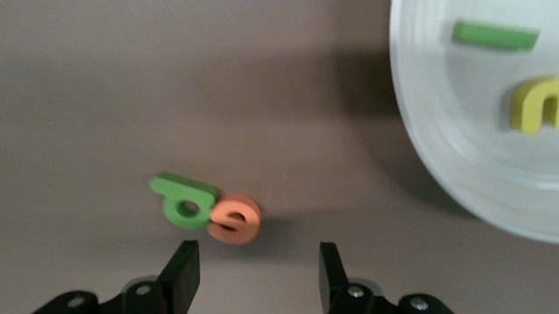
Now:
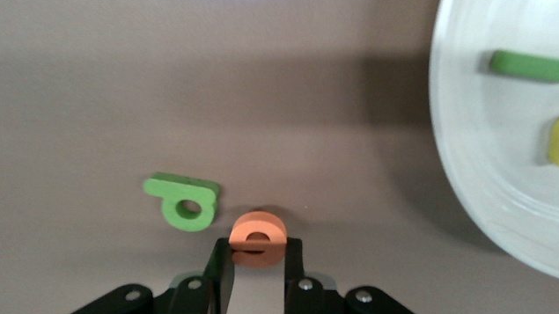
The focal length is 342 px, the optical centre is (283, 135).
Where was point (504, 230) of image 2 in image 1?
[469, 191]
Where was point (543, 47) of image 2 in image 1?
[501, 18]
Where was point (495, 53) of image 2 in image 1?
[456, 21]
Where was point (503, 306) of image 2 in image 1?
[476, 269]
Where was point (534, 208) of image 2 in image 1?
[499, 172]
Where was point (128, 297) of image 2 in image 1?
on the gripper
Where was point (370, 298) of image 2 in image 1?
on the gripper
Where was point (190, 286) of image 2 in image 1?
on the gripper
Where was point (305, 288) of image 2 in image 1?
on the gripper
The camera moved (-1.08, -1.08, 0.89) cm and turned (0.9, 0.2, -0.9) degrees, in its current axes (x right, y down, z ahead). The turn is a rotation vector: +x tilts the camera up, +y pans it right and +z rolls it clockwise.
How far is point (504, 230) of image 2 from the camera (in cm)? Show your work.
Match in image 1: (469, 191)
Lens distortion: small
Without the rotation = (469, 191) rotated by (-0.9, -0.2, 0.9) degrees = (467, 199)
Disparity in x = 467 - 504 = -37 px
Pixels from centre = 467 - 283 = 184 px
Depth = (focal length × move right - pixels from centre × move ahead) / disparity = (342 × (-1.08) - 184 × 0.89) / (-37) = (-369.36 - 163.76) / (-37) = -533.12 / (-37) = 14.4 cm
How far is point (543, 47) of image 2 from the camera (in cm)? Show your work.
Match in image 1: (501, 18)
Lens distortion: small
Without the rotation = (501, 18) rotated by (-0.9, -0.2, 0.9) degrees = (500, 28)
Disparity in x = 500 - 543 = -43 px
Pixels from centre = 500 - 283 = 217 px
Depth = (focal length × move right - pixels from centre × move ahead) / disparity = (342 × (-1.08) - 217 × 0.89) / (-43) = (-369.36 - 193.13) / (-43) = -562.49 / (-43) = 13.1 cm
